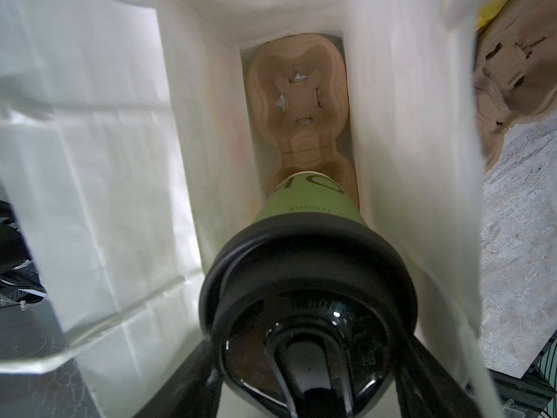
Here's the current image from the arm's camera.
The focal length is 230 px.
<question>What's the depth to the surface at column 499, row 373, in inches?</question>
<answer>15.2 inches</answer>
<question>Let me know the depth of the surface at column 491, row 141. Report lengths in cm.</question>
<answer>23.3 centimeters</answer>
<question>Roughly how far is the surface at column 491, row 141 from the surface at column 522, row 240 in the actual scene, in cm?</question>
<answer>20.1 centimeters</answer>
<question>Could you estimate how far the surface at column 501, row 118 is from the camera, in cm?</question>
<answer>22.3 centimeters</answer>
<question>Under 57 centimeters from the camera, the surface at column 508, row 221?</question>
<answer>yes</answer>
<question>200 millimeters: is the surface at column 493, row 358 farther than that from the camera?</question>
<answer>yes</answer>
